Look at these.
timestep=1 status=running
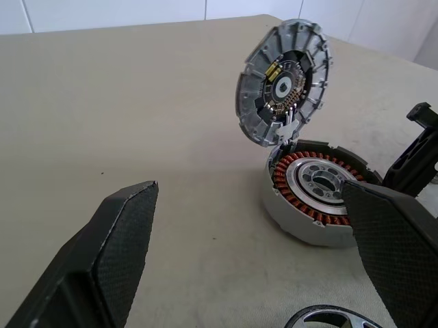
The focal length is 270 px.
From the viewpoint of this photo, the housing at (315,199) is 195mm away.
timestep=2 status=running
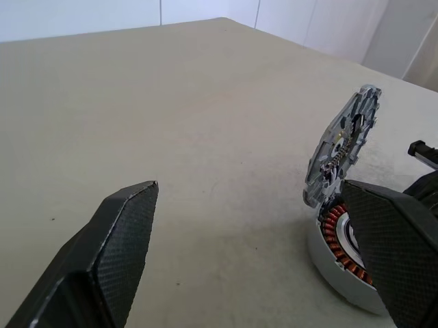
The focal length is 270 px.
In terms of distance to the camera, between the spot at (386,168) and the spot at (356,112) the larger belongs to the spot at (386,168).
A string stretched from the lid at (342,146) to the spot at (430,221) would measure 102mm.
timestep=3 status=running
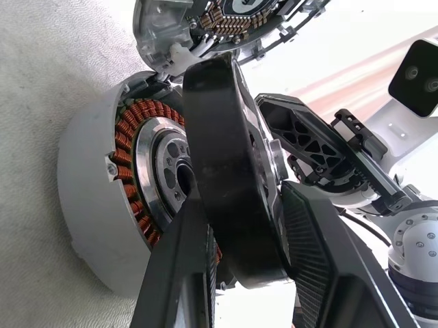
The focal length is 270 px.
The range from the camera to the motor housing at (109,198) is 85mm.
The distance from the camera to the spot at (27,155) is 91mm.
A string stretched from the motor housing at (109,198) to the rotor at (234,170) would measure 44mm.
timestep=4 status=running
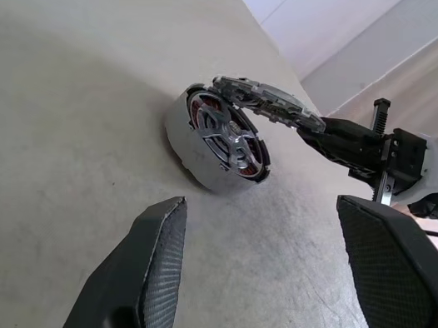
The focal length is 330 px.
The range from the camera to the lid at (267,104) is 257mm.
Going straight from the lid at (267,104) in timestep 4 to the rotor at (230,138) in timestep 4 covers 42mm.
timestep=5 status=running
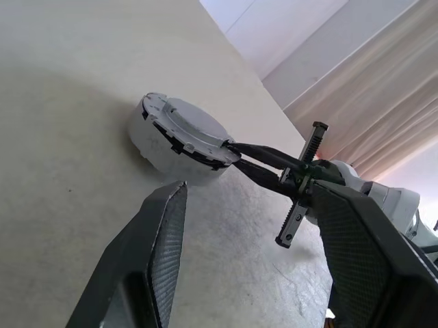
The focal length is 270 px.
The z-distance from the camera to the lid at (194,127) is 214mm.
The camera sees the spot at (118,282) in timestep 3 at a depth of 99mm.
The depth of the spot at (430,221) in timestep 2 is 66mm.
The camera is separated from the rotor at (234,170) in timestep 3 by 65mm.
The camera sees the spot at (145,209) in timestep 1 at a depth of 90mm.
